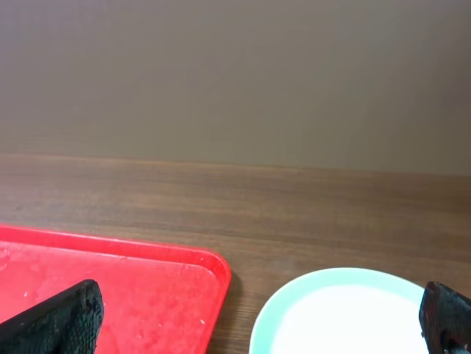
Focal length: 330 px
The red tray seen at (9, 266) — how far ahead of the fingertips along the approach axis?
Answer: 22.4 centimeters
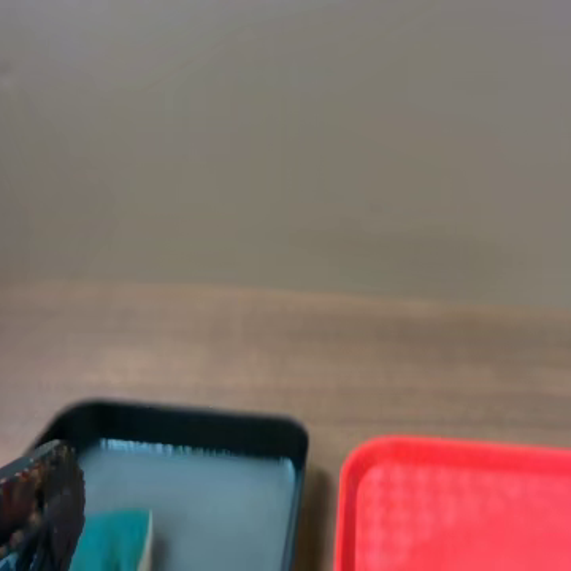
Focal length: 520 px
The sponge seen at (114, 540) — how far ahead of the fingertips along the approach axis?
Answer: 12.8 centimeters
